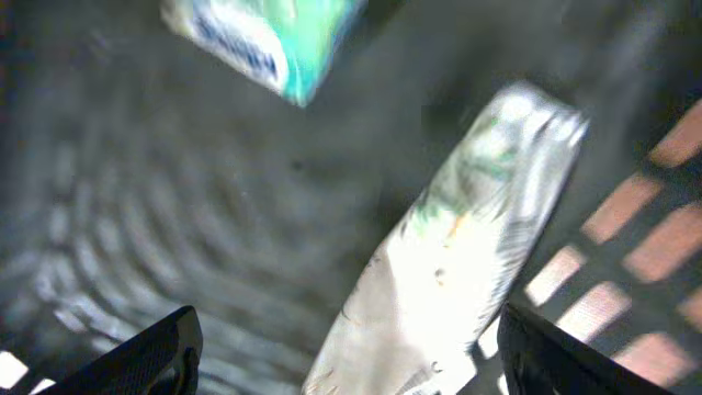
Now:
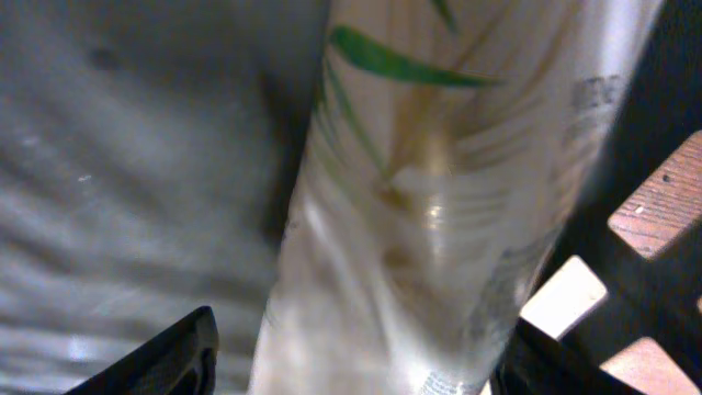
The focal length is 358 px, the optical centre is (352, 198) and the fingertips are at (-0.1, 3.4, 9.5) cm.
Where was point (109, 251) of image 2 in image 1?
[249, 259]
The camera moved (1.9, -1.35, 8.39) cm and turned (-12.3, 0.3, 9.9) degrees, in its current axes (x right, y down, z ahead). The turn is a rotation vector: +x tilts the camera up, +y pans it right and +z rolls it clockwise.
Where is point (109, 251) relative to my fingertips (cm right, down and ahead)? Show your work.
In image 1: (249, 259)
Lens distortion: small
Corrected for the turn = (249, 259) rotated by (12.3, -0.3, -9.9) degrees = (254, 199)
Shift in x = 254 - 109 = 145 px
Pixels from centre = 254 - 352 = -98 px
Depth = (focal length * move right - pixels from centre * move ahead) / shift = (358 * 1.9 - (-98) * 8.39) / 145 = (680.2 - (-822.22)) / 145 = 1502.42 / 145 = 10.4 cm
Right of the camera = (x - centre x) * depth / focal length = (109 - 352) * 10.4 / 358 = -7.1 cm
Down from the camera = (y - centre y) * depth / focal length = (251 - 198) * 10.4 / 358 = 1.5 cm
Offset = (right, down, depth) - fingertips = (-7.1, 1.5, 10.4) - (-0.1, 3.4, 9.5) = (-7.0, -1.9, 0.9) cm
Would closing now pinch that exact spot? no
